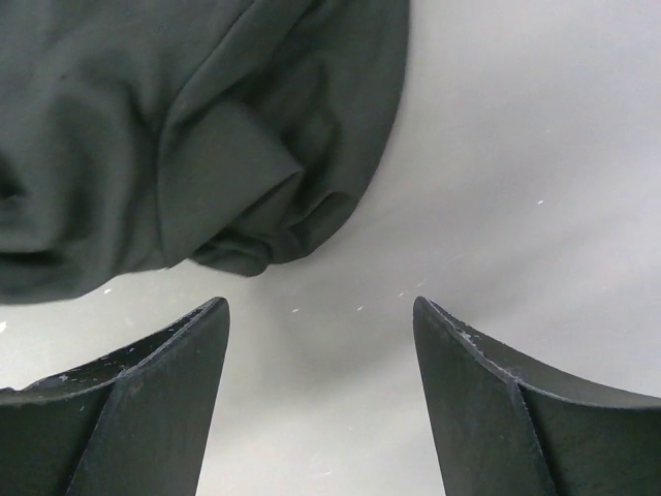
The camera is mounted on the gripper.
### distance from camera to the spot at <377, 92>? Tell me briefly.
0.148 meters, roughly.

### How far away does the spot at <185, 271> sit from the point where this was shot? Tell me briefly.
0.169 meters, roughly.

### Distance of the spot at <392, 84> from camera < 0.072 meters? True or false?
false

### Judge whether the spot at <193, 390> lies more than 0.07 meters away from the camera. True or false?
true

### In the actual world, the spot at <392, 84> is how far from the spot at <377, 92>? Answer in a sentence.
I'd say 0.007 meters.

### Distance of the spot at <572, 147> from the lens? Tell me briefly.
Close to 0.162 meters.

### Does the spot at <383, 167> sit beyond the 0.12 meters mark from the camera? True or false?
true

